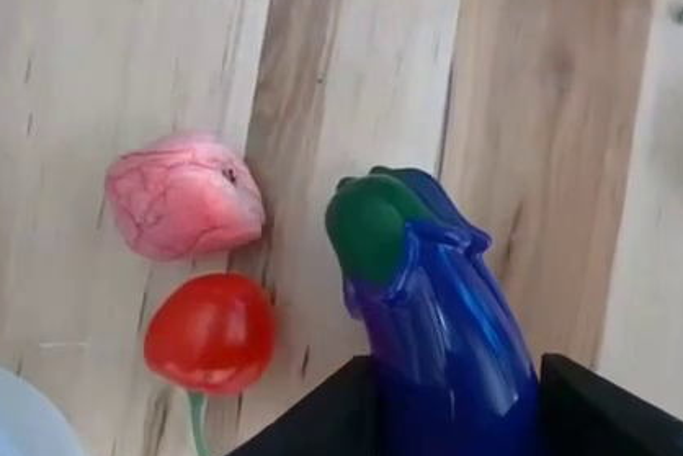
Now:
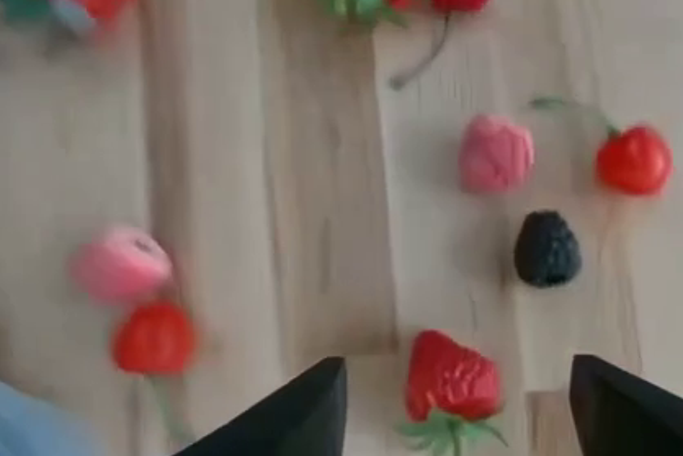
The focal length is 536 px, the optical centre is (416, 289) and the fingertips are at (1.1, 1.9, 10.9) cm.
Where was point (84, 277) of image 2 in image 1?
[124, 203]
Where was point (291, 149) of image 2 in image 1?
[492, 76]
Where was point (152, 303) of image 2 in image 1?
[222, 268]
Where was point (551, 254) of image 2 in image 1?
out of view
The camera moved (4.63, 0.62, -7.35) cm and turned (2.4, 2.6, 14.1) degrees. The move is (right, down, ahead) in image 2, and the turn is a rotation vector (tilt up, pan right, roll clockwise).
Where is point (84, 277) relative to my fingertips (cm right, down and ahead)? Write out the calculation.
In image 1: (124, 203)
Lens distortion: small
With the camera's turn undone = (124, 203) rotated by (-2.4, -2.6, -14.1) degrees = (83, 302)
Parallax in y = 302 - 277 = 25 px
Pixels from centre = 302 - 289 = 13 px
Depth = (focal length * move down - pixels from centre * move ahead) / parallax = (536 * 0.62 - 13 * (-7.35)) / 25 = (332.32 - (-95.55)) / 25 = 427.87 / 25 = 17.1 cm
Right of the camera ≈ -10.8 cm
Down from the camera ≈ -0.4 cm
Offset = (right, down, depth) - fingertips = (-10.8, -0.4, 17.1) - (1.1, 1.9, 10.9) = (-11.9, -2.3, 6.2) cm
Between the fingers? no
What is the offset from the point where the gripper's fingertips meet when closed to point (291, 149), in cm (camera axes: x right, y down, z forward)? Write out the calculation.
In image 1: (492, 76)
Lens distortion: small
With the camera's turn undone = (492, 76) rotated by (-2.4, -2.6, -14.1) degrees = (416, 93)
Parallax in x = 416 - 291 = 125 px
Pixels from centre = 416 - 416 = 0 px
Depth = (focal length * move right - pixels from centre * move ahead) / parallax = (536 * 4.63 - 0 * (-7.35)) / 125 = (2481.68 - 0) / 125 = 2481.68 / 125 = 19.9 cm
Right of the camera = (x - centre x) * depth / focal length = (291 - 416) * 19.9 / 536 = -4.6 cm
Down from the camera = (y - centre y) * depth / focal length = (149 - 289) * 19.9 / 536 = -5.2 cm
Offset = (right, down, depth) - fingertips = (-4.6, -5.2, 19.9) - (1.1, 1.9, 10.9) = (-5.7, -7.1, 9.0) cm
Between the fingers? no
